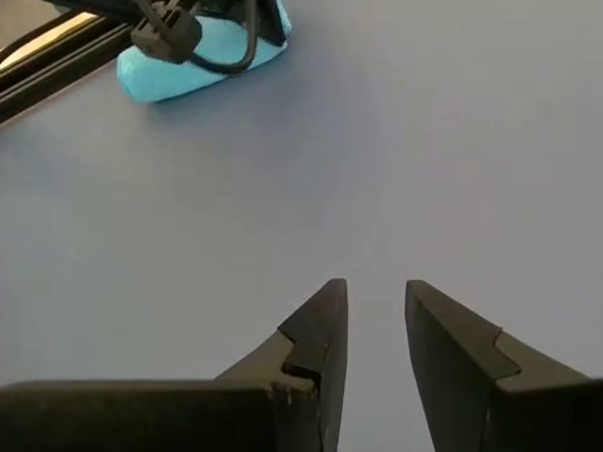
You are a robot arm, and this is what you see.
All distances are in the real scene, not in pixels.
The vector from pixel [83, 308] to pixel [255, 88] has a length of 29 cm.
The depth of pixel [372, 187] is 34 cm.
Of pixel [292, 337] and pixel [83, 308], the one nearer the lens is pixel [292, 337].
